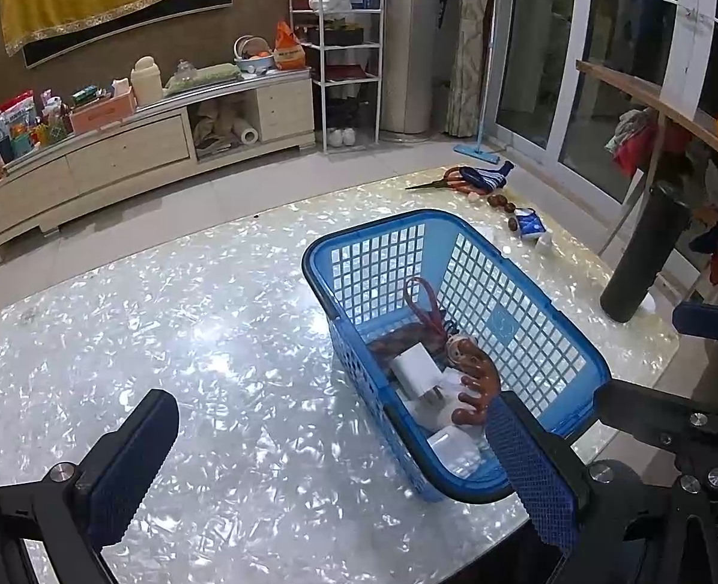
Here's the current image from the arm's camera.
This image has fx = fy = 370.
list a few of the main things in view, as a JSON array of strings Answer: ["blue basket", "table", "low cabinet", "shelf rack", "glass doors", "gripper jaws"]
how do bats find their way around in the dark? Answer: Many bats use echolocation, making calls and listening for the echoes.
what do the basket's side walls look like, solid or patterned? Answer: They have a grid of small openings cut through them.
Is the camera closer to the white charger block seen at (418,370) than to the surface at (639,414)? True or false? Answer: false
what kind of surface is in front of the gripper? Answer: A shiny, pearly white tabletop
